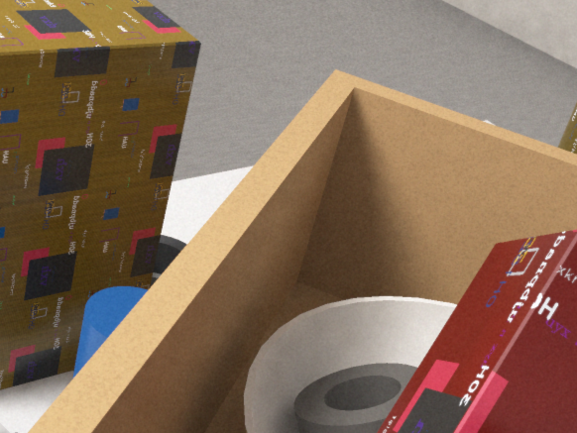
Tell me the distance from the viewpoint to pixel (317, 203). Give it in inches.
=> 21.1 inches
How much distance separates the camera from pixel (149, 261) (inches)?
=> 18.1 inches
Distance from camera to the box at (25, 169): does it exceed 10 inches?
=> Yes
